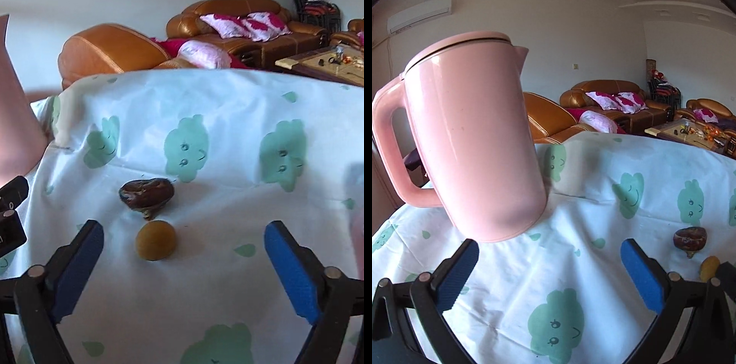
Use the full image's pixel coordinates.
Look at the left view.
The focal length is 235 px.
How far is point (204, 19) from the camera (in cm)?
206.8
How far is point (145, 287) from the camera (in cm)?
13.7
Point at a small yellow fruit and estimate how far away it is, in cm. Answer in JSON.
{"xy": [156, 240], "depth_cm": 14.5}
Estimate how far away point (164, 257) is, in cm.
14.9
